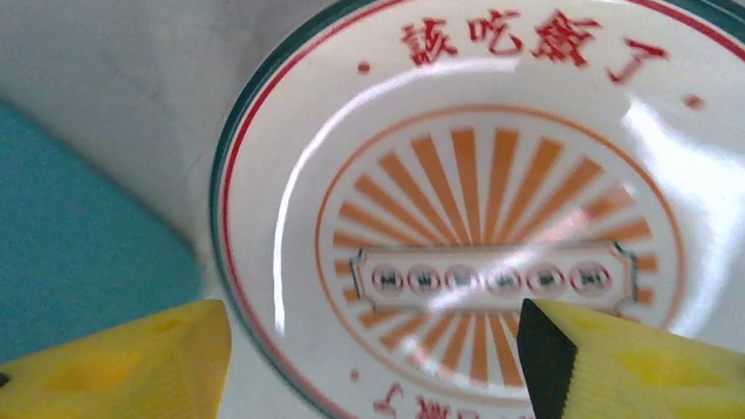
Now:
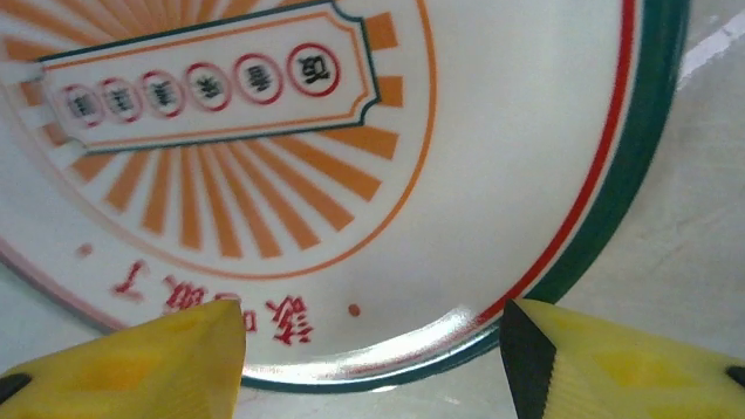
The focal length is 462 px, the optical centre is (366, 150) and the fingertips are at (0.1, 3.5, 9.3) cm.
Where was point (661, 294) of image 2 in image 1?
out of view
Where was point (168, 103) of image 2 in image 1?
[462, 286]
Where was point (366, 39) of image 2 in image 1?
[634, 267]
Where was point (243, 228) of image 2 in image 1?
[495, 368]
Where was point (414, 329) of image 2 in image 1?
out of view
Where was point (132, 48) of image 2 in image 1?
[448, 251]
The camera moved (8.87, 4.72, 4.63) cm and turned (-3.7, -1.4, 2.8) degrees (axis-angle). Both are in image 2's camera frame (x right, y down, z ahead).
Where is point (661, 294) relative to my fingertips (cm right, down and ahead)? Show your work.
Match in image 1: out of view, so can't triangulate
Estimated depth ≈ 9.5 cm
Right of the camera = (x - centre x) * depth / focal length = (661 - 366) * 9.5 / 462 = 6.1 cm
Down from the camera = (y - centre y) * depth / focal length = (294 - 150) * 9.5 / 462 = 3.0 cm
From the fingertips = (right, down, depth) - fingertips = (6.1, 3.0, 9.5) - (0.1, 3.5, 9.3) = (6.0, -0.5, 0.2) cm
Would the fingertips close on that exact spot? no
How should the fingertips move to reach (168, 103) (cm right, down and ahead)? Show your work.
Match in image 1: (462, 286)
Lens distortion: small
Corrected for the turn = (462, 286) rotated by (3.7, 1.4, -2.8) degrees = (478, 250)
Shift in x = 478 - 168 = 310 px
Pixels from centre = 478 - 366 = 112 px
Depth = (focal length * move right - pixels from centre * move ahead) / shift = (462 * 8.87 - 112 * 4.63) / 310 = (4097.94 - 518.56) / 310 = 3579.38 / 310 = 11.5 cm
Right of the camera = (x - centre x) * depth / focal length = (168 - 366) * 11.5 / 462 = -4.9 cm
Down from the camera = (y - centre y) * depth / focal length = (103 - 150) * 11.5 / 462 = -1.2 cm
From the fingertips = (right, down, depth) - fingertips = (-4.9, -1.2, 11.5) - (0.1, 3.5, 9.3) = (-5.0, -4.7, 2.2) cm
Would the fingertips close on that exact spot? no
